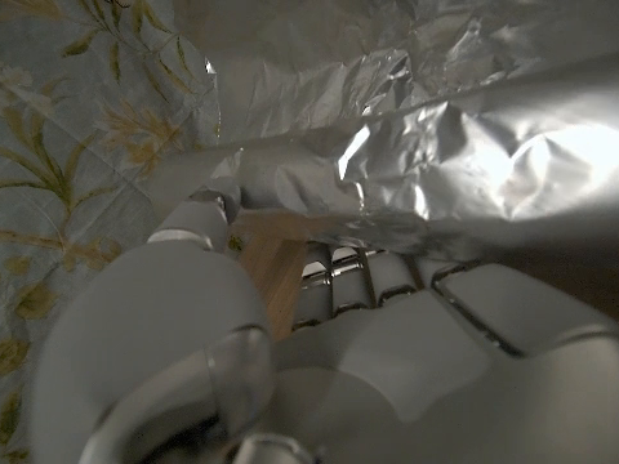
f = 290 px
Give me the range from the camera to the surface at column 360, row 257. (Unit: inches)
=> ~4.6 inches
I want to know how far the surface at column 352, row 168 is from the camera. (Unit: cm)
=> ~10.3 centimetres
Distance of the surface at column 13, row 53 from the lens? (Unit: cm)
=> ~31.7 centimetres
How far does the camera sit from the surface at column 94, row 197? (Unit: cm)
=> ~33.8 centimetres
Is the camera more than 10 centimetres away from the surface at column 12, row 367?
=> yes
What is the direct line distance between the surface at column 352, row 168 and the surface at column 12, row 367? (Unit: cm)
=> ~36.9 centimetres
